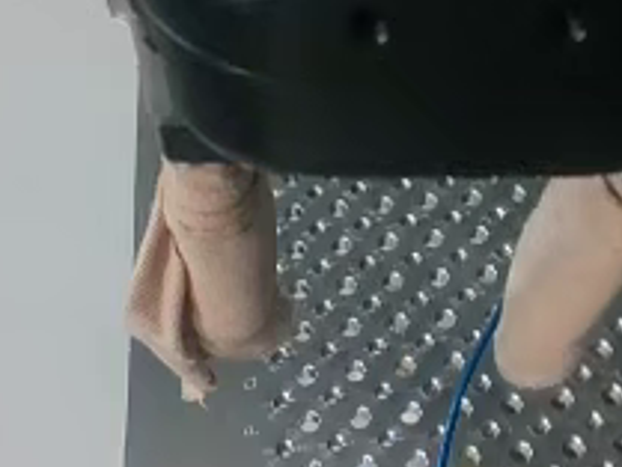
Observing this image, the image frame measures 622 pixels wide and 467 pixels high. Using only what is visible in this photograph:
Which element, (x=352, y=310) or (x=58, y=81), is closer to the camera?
(x=352, y=310)

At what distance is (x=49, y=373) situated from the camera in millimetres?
381

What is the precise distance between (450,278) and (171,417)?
13.1 cm

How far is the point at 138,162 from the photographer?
1.416 ft

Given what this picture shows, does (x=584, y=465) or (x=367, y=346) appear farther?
(x=367, y=346)

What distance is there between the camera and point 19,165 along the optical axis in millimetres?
443

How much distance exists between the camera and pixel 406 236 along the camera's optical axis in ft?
1.313

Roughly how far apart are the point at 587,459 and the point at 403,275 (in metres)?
0.107

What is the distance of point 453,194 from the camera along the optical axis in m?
0.411

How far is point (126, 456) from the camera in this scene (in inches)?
13.92

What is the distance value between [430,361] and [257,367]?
0.071m

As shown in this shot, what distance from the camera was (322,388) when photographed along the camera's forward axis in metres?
0.364

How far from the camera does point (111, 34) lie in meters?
0.499

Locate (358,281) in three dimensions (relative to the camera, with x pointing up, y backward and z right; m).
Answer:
(-0.021, -0.389, 0.021)

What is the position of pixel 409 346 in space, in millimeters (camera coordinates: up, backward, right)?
(-47, -371, 41)

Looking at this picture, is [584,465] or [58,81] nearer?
[584,465]

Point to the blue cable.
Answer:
(444, 456)

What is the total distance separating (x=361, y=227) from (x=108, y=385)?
12.8cm
